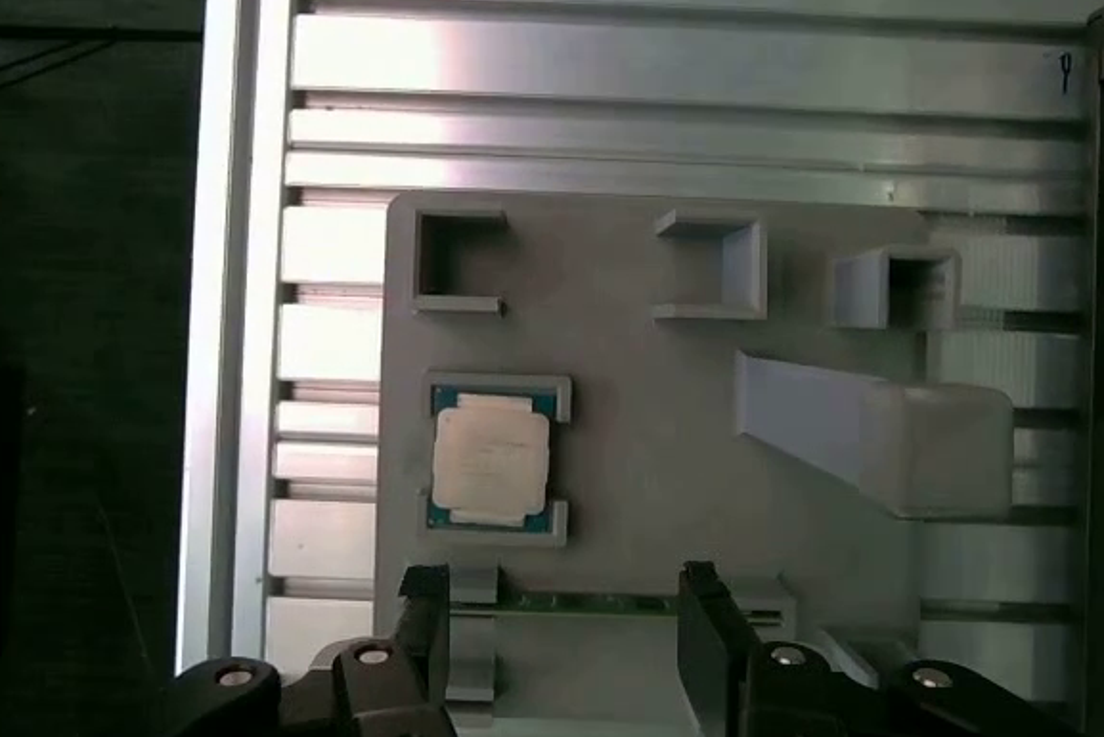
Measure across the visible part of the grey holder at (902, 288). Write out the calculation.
Real size ≈ 4.5 cm
Edges: (831, 288), (959, 288)
Size in pixels = 959 - 831 = 128 px
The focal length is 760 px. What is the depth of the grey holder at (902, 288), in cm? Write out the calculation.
Depth = focal length · real size / size in pixels = 760 · 4.5 / 128 = 26.7 cm
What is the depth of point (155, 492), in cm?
115.0
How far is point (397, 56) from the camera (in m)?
0.313
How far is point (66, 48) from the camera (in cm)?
109.0
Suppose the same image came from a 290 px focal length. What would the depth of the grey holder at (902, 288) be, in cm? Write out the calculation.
Depth = focal length · real size / size in pixels = 290 · 4.5 / 128 = 10.2 cm
